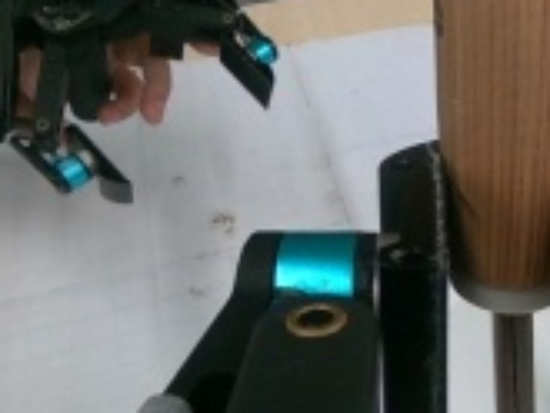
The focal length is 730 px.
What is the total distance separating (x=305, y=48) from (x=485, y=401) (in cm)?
34.4

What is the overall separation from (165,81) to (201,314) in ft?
0.449

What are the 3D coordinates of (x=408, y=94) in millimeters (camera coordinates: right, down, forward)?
(104, -87, 553)

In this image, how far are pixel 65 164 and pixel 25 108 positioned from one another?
0.057 meters

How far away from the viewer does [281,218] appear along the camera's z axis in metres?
0.488

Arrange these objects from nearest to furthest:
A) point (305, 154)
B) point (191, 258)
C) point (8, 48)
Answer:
point (8, 48) → point (191, 258) → point (305, 154)

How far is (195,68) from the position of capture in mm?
606

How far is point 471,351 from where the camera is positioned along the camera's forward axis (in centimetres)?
39.1

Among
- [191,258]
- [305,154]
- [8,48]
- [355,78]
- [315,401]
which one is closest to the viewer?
[315,401]

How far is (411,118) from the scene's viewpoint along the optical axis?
0.536m

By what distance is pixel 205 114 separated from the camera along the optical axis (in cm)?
56.5

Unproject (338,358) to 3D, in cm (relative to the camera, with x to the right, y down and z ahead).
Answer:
(0.6, 1.3, 6.4)

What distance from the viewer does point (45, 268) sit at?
487 millimetres

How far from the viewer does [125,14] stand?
0.388m

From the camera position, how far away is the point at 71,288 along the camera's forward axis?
473mm

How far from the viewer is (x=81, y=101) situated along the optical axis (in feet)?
1.314

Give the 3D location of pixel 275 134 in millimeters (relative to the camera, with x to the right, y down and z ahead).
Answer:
(2, -53, 541)

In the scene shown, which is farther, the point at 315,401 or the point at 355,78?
the point at 355,78

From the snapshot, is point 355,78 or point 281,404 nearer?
point 281,404

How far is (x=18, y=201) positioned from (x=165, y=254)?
0.382ft

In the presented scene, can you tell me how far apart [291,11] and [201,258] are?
0.977ft

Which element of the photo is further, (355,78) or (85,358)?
(355,78)

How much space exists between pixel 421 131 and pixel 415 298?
465mm
